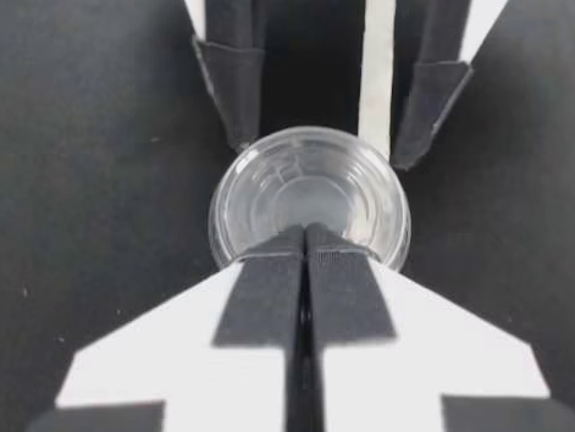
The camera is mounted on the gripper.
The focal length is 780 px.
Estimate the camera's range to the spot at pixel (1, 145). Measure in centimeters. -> 22.0 centimeters
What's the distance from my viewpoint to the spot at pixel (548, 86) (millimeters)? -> 225 millimeters
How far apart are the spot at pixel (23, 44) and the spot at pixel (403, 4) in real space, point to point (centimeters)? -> 11.5 centimeters
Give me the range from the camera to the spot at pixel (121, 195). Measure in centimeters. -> 21.4 centimeters
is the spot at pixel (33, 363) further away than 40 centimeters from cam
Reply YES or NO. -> NO
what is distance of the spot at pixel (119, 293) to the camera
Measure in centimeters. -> 20.3 centimeters
